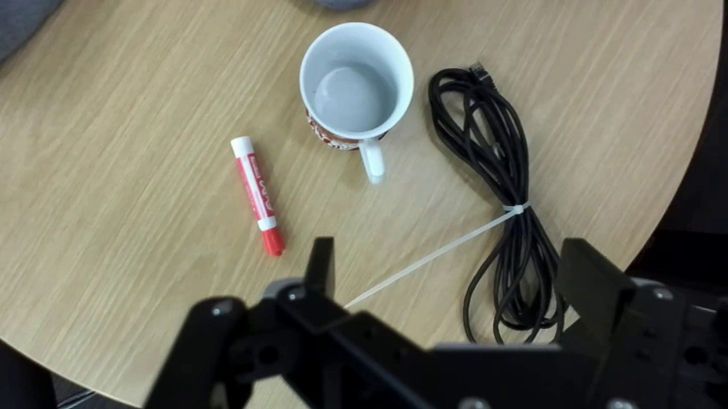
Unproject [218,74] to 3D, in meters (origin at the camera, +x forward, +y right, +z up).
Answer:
(0.419, -0.150, 0.132)

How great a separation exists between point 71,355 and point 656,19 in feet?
2.312

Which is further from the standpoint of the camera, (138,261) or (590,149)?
(590,149)

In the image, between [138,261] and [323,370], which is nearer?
[323,370]

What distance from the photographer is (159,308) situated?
417 mm

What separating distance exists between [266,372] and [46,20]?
1.515 ft

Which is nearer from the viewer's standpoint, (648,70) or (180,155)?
(180,155)

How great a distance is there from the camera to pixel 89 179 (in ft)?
1.343

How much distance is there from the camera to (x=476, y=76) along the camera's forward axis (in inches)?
16.58

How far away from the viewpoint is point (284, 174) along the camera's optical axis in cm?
42.5

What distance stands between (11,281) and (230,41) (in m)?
0.316

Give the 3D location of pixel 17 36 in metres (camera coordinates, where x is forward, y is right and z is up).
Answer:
(0.385, -0.322, 0.157)

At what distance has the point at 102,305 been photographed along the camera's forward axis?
1.353 feet

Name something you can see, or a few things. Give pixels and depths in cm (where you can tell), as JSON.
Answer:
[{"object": "marker", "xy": [257, 196], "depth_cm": 40.5}, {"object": "coiled black cable", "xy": [507, 170]}]

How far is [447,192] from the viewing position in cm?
44.0

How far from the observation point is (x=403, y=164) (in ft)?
1.429

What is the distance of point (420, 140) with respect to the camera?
437 mm

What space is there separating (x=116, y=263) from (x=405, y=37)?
37.0cm
